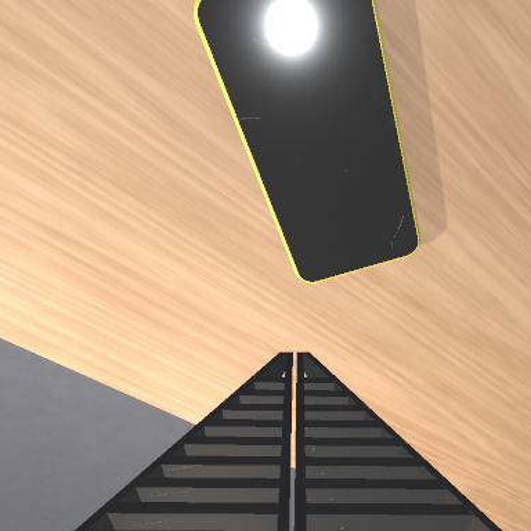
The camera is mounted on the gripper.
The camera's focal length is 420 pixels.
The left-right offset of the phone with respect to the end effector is 9 millimetres right.
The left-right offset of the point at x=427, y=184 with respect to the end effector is 70 millimetres right.
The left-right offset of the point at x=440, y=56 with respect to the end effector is 66 millimetres right.
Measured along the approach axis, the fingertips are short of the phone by 120 millimetres.
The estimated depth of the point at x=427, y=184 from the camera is 227 millimetres.
